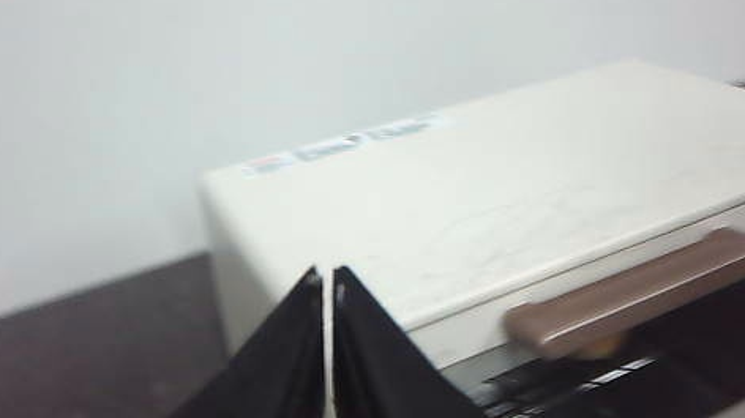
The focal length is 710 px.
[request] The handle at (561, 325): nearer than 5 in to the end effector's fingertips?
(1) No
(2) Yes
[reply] 1
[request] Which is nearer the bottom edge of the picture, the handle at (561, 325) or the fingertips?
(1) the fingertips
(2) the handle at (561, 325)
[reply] 2
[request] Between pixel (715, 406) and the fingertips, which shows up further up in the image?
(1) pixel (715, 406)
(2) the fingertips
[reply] 2
